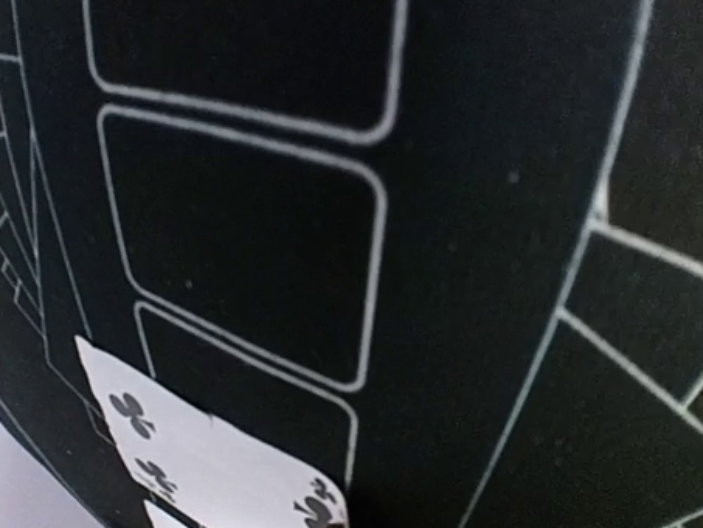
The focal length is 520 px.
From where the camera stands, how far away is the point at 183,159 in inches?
2.51

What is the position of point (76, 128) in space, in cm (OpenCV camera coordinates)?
(-4.3, -2.2, 7.2)

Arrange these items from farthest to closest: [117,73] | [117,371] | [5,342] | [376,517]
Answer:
[5,342], [117,371], [376,517], [117,73]

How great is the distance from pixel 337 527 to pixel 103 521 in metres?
0.196

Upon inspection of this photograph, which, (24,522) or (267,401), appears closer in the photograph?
(267,401)

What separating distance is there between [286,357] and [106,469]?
12.8 cm

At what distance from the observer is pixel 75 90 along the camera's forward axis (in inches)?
2.67

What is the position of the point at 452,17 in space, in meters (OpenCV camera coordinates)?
(0.009, -0.021, 0.040)

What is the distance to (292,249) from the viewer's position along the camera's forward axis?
0.062 metres

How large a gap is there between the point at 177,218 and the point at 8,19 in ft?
0.157

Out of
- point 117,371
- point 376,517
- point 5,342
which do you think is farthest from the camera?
point 5,342

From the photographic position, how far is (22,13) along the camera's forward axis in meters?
0.065

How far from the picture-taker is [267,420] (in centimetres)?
8.5

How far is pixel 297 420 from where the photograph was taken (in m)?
0.081

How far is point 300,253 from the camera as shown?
0.062 m

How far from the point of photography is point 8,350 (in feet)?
0.499

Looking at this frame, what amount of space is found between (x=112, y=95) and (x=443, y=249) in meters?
0.049

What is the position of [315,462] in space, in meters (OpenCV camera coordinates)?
(-0.006, 0.034, 0.084)

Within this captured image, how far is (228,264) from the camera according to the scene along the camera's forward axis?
69 mm

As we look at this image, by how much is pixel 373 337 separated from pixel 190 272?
0.098 feet

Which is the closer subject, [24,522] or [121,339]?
[121,339]

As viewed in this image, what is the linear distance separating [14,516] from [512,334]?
0.318m

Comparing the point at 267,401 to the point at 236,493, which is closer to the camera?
the point at 267,401
